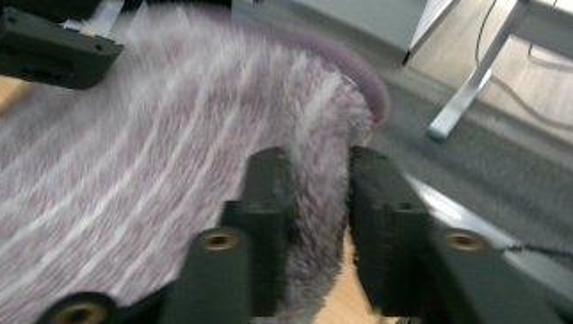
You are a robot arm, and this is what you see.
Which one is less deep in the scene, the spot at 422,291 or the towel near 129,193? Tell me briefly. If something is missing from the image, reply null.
The spot at 422,291, I think.

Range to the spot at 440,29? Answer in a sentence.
Its depth is about 179.9 cm.

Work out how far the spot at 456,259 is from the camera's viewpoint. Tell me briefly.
Roughly 6.4 cm.

